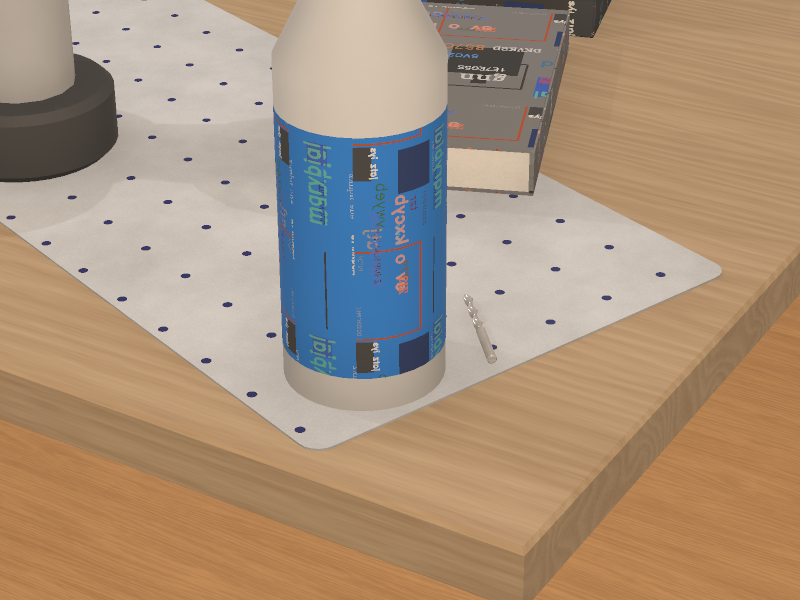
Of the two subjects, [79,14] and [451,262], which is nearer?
[451,262]

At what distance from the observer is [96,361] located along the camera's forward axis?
822 mm

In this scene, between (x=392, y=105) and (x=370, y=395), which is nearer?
(x=392, y=105)

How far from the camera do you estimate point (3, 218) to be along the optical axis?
0.931 m

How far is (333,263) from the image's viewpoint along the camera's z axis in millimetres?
756

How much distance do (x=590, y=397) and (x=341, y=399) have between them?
100 millimetres

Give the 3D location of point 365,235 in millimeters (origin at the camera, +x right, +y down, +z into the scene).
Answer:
(-13, -24, 748)

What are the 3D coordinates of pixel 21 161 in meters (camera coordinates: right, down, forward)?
(-0.181, -0.066, 0.954)

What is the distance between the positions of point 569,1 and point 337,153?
41.3 cm

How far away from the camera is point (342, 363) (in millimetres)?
777

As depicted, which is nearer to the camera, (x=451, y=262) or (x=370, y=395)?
(x=370, y=395)

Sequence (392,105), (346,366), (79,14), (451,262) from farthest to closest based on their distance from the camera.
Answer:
(79,14), (451,262), (346,366), (392,105)

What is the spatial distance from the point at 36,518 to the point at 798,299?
1.014m

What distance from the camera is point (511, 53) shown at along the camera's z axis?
1.039 m

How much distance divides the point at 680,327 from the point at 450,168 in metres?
0.161

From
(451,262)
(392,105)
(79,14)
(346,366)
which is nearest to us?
(392,105)

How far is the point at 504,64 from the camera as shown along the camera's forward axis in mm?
1026

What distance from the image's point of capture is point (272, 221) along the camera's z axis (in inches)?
36.50

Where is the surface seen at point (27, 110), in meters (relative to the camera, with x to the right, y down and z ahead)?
(-0.178, -0.090, 0.952)

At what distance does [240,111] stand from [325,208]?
0.986ft

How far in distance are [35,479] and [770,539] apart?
0.804 m

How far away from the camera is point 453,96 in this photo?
3.254 feet

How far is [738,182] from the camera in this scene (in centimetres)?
96.2
